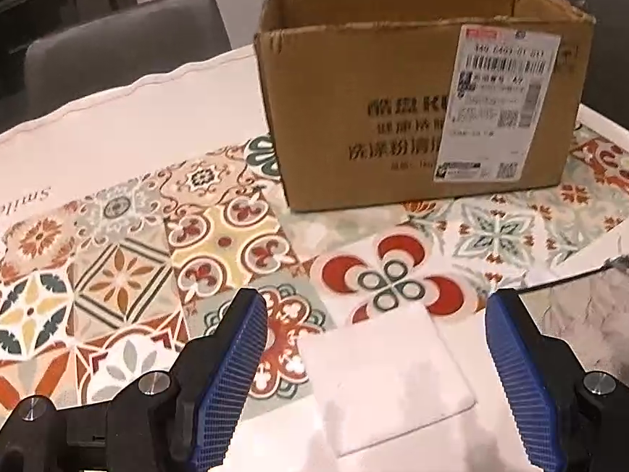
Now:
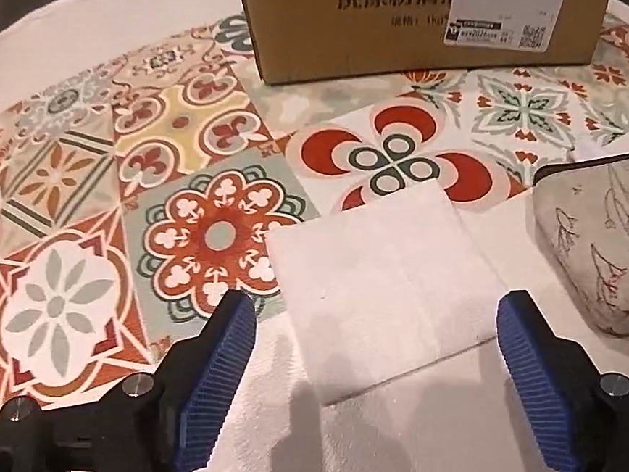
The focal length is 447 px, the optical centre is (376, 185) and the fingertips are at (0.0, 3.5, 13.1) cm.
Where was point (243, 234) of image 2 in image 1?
[280, 338]
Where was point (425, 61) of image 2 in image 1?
[419, 194]
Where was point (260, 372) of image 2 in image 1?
[291, 439]
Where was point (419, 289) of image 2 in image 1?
[406, 382]
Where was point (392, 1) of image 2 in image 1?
[392, 152]
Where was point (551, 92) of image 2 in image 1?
[521, 216]
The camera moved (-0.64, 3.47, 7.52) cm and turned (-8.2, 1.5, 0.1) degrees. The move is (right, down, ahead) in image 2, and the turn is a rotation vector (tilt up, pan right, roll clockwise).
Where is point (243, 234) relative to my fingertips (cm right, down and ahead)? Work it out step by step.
Match in image 1: (280, 338)
Lens distortion: too large to triangulate
Estimated depth ≈ 18.9 cm
Right of the camera ≈ -5.8 cm
Down from the camera ≈ 2.2 cm
Offset = (right, down, depth) − fingertips = (-5.8, 2.2, 18.9) − (0.0, 3.5, 13.1) = (-5.8, -1.3, 5.8) cm
Is that point where the fingertips would close? no
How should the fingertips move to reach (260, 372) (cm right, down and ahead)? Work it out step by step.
Match in image 1: (291, 439)
Lens distortion: too large to triangulate
Estimated depth ≈ 14.6 cm
Right of the camera ≈ -4.1 cm
Down from the camera ≈ 6.7 cm
Offset = (right, down, depth) − fingertips = (-4.1, 6.7, 14.6) − (0.0, 3.5, 13.1) = (-4.1, 3.2, 1.5) cm
Is that point where the fingertips would close? no
